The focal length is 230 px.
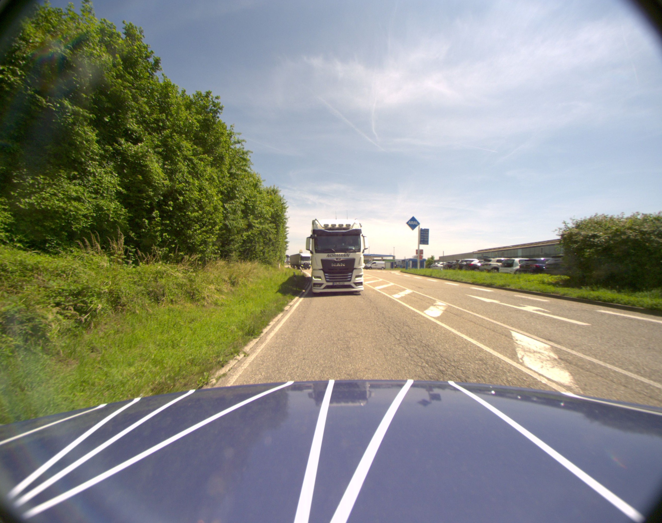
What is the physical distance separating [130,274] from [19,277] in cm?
242

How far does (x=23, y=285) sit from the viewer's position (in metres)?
4.14

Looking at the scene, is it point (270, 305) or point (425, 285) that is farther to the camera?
point (425, 285)

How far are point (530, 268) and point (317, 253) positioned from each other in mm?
14645

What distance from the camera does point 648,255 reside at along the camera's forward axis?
810 cm

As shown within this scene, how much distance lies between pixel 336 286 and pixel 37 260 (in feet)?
28.3

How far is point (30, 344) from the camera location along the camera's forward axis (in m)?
3.34

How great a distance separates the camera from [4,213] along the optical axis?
15.4ft

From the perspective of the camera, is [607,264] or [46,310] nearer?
[46,310]

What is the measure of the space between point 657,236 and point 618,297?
236 cm

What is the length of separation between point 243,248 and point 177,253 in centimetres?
823

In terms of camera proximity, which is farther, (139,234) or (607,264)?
(607,264)

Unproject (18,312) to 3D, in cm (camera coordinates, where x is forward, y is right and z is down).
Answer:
(344, -466, 72)

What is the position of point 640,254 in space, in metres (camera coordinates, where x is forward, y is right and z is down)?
(8.44, 11.18, -0.34)

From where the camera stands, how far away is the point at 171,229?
747 cm

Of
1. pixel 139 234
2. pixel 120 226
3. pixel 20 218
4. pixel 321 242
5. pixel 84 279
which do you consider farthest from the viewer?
pixel 321 242

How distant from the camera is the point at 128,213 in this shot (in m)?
6.54

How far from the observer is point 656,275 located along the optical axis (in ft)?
25.5

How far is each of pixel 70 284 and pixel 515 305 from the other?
12.6m

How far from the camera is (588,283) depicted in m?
9.76

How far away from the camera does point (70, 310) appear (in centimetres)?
424

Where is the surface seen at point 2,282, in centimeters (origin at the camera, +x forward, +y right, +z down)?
(393, -558, 32)

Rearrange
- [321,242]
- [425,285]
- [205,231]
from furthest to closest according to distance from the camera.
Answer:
[425,285] → [321,242] → [205,231]
